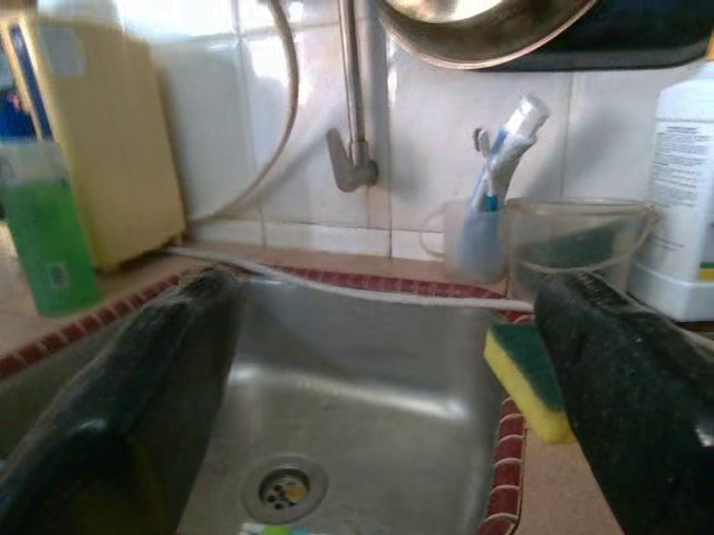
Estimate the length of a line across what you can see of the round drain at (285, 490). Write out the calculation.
Real span ~ 8.3 cm
Endpoints: (244, 490), (326, 490)
Span in the image = 326 - 244 = 82 px
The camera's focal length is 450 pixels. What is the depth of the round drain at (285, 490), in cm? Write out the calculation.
Depth = focal length * real span / span in the image = 450 * 8.3 / 82 = 45.5 cm
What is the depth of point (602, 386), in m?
0.074
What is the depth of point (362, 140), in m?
0.511
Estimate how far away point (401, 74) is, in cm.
50.2
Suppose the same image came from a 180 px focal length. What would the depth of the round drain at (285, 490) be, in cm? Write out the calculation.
Depth = focal length * real span / span in the image = 180 * 8.3 / 82 = 18.2 cm
